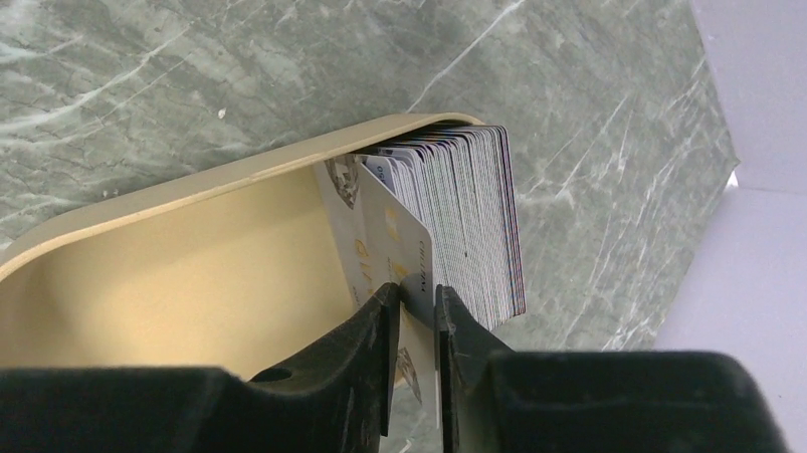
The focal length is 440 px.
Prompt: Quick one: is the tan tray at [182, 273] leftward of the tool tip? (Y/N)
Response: Y

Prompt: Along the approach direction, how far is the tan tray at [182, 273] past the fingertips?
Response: Moving straight along its axis, the tool tip reaches the level of the tan tray at [182, 273] after 10 millimetres.

